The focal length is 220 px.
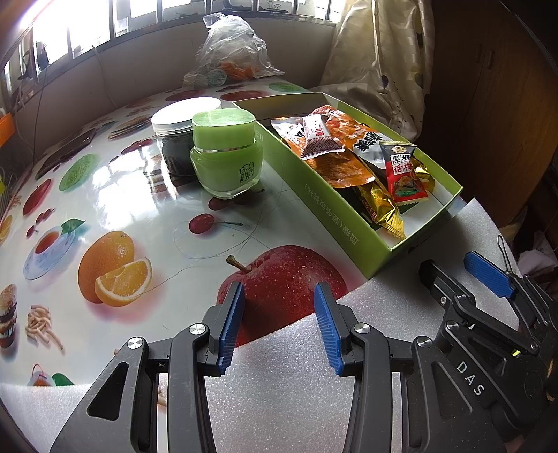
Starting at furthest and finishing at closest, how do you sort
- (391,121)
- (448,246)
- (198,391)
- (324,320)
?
(391,121)
(448,246)
(324,320)
(198,391)

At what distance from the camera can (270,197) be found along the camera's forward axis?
0.584 ft

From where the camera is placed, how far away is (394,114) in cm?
51.6

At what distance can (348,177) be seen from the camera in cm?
15.9

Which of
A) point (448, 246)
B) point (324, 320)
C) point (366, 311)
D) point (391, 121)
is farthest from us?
point (391, 121)

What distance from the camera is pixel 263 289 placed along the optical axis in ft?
0.43

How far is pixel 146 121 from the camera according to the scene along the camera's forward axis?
29.3cm

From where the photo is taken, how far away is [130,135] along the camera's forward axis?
0.852 ft

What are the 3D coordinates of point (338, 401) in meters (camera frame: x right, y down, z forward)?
(0.033, 0.089, 0.085)

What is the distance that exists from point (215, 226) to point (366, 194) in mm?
122

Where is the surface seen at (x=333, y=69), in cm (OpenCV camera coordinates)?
(19.2, -56.3, 55.8)

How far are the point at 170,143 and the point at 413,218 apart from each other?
9.00 inches

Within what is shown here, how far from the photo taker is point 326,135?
15.3cm

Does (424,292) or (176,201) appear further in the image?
(176,201)

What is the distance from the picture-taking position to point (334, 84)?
0.55 m

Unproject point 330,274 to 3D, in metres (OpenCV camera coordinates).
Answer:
(0.036, 0.027, 0.138)

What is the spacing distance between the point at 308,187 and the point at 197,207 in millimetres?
90

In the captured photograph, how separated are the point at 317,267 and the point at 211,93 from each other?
0.43 metres

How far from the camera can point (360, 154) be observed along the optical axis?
0.20 meters

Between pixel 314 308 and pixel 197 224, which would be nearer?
pixel 314 308

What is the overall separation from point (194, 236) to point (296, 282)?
81 millimetres

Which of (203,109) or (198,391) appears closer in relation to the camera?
(198,391)

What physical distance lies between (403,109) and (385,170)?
50.9 cm
